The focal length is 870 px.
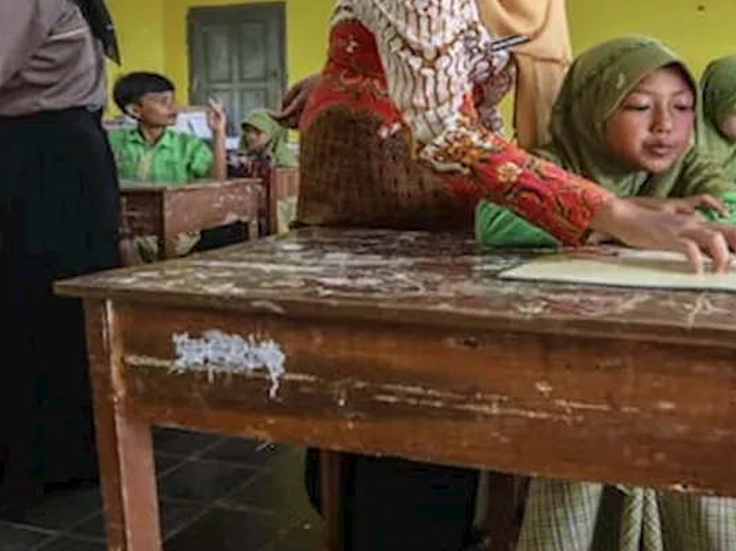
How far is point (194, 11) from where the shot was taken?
7149 mm

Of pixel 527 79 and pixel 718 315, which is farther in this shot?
pixel 527 79

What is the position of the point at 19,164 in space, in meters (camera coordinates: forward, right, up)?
(2.06, -0.80, 0.26)

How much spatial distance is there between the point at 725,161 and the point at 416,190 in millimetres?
1302

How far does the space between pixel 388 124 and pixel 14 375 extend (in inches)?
52.4

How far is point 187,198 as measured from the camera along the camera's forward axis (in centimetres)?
337

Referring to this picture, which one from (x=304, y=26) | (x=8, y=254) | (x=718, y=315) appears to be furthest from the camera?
(x=304, y=26)

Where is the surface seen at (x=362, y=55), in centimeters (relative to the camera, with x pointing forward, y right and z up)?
(127, -1, 33)

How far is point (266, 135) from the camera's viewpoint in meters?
5.61

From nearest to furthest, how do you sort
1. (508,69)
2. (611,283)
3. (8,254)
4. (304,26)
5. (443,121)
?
(611,283)
(443,121)
(508,69)
(8,254)
(304,26)

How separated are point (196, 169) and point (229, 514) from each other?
113 inches

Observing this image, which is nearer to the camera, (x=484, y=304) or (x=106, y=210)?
(x=484, y=304)

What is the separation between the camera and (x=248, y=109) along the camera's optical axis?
7098mm

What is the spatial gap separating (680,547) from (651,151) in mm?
583

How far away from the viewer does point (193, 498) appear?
2.20 m

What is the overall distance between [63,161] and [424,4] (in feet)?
4.26

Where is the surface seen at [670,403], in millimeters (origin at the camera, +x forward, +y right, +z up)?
(732, 259, -108)

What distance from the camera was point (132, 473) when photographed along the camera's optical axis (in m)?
1.02

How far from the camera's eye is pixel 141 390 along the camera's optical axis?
960mm

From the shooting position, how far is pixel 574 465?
78cm

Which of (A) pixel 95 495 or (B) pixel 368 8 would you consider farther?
(A) pixel 95 495

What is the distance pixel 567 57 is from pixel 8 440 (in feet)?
5.31

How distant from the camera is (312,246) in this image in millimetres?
1176
